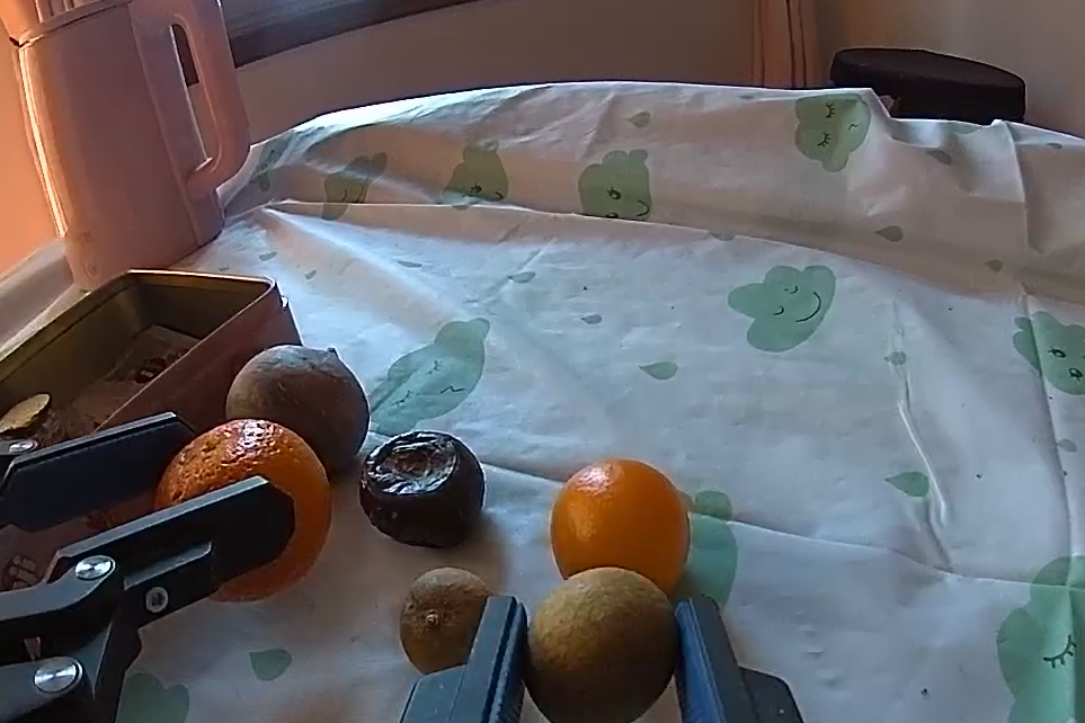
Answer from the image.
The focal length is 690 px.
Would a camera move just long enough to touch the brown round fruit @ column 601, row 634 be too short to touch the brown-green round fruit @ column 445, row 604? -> yes
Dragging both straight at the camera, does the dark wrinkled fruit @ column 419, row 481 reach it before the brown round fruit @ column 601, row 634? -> no
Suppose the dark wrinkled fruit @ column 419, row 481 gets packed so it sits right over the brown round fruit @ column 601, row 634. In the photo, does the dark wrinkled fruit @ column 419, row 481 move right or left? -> right
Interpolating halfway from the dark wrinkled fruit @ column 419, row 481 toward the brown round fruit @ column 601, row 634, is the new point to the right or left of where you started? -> right
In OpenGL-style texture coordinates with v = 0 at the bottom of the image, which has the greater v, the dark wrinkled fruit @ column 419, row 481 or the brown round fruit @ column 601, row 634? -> the dark wrinkled fruit
